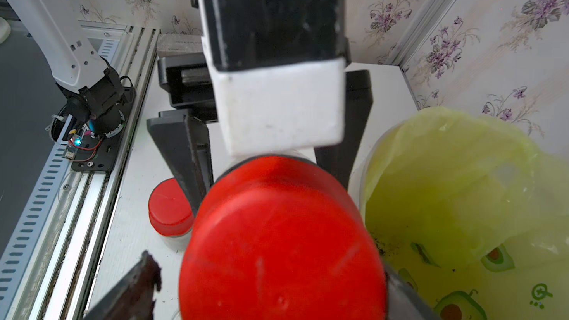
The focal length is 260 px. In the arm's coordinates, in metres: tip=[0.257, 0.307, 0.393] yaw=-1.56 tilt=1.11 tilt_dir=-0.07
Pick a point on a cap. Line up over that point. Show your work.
Cap: pixel (282, 270)
Where the gripper would land: (260, 275)
Gap right in the picture ≈ 0.001 m
Gap up in the picture ≈ -0.003 m
Picture right, in the arm's axes = (cos(yaw), sin(yaw)) = (cos(-1.56), sin(-1.56)) = (0.011, -1.000)
Picture up, in the arm's axes = (-sin(yaw), cos(yaw)) = (1.000, 0.011)
Move = gap right * picture right + gap up * picture up = 0.001 * (0.011, -1.000) + (-0.003) * (1.000, 0.011) = (-0.003, -0.001) m
Target = tip + move = (0.257, 0.307) + (-0.003, -0.001) = (0.254, 0.306) m
Distance to move = sqrt((-0.003)^2 + (-0.001)^2) = 0.003 m
Lined up to begin with (within 0.02 m)? 0.003 < 0.02, so yes
